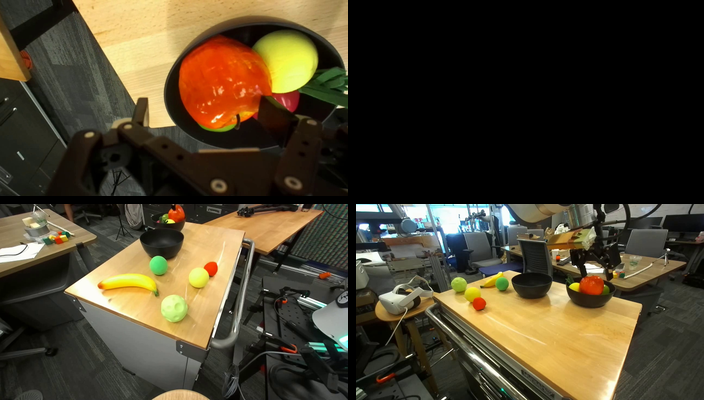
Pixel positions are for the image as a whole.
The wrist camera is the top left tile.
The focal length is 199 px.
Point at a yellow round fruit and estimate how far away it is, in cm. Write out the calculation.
Pixel: (288, 60)
Opposite edges: (277, 31), (301, 86)
Apparent size = sqrt((301 - 277)^2 + (86 - 31)^2) = 60 px
True size ≈ 5.4 cm
Distance from the camera = focal length * true size / apparent size = 199 * 5.4 / 60 = 17.9 cm
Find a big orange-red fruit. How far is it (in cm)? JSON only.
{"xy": [223, 79], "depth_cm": 15.3}
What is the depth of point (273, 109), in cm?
13.9
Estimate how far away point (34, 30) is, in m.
0.601
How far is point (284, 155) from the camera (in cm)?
8.1
